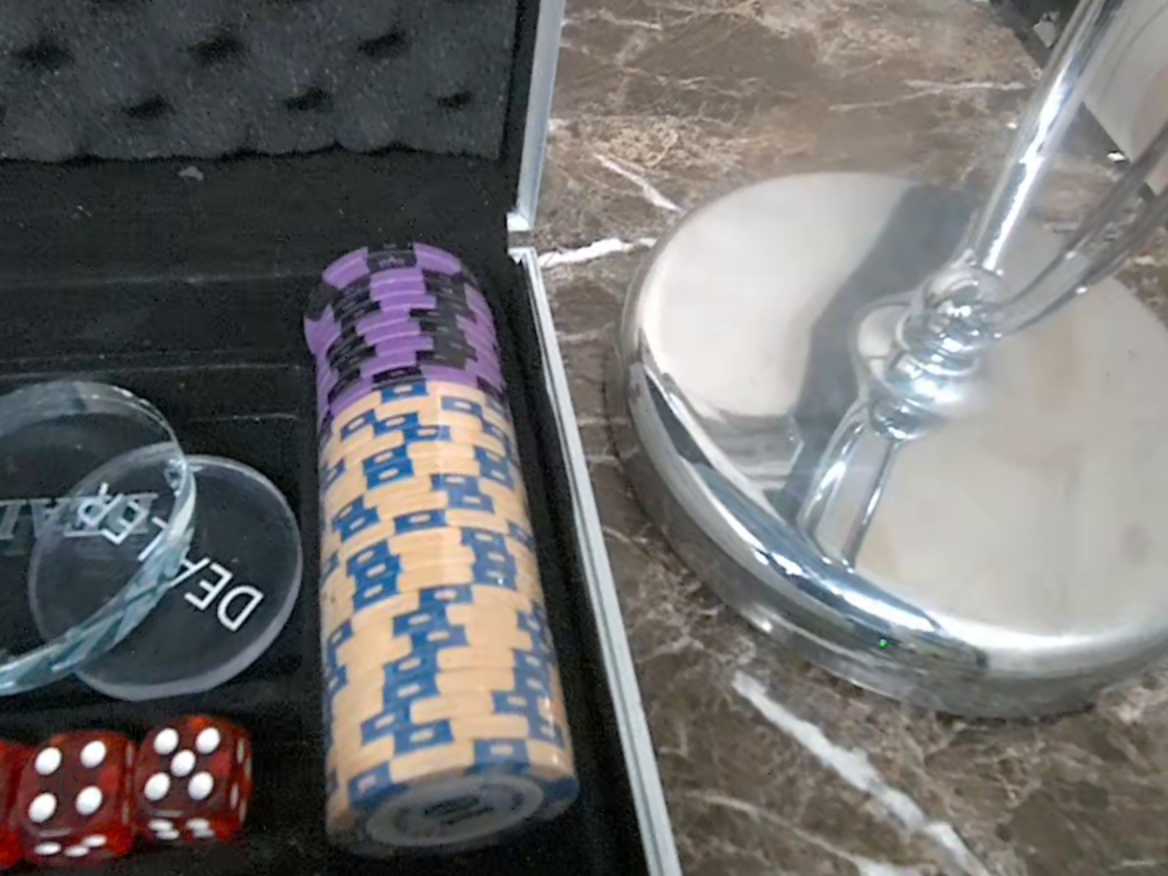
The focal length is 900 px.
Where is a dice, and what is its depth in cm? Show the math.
Position in the image: (190, 800)
Edge pixels: (136, 778), (251, 778)
Apparent size = 251 − 136 = 115 px
Physical size ≈ 1.8 cm
Depth = focal length × physical size ÷ apparent size = 900 × 1.8 ÷ 115 = 14.1 cm
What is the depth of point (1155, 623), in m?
0.179
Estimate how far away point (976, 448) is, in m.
0.200
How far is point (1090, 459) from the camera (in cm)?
20.0
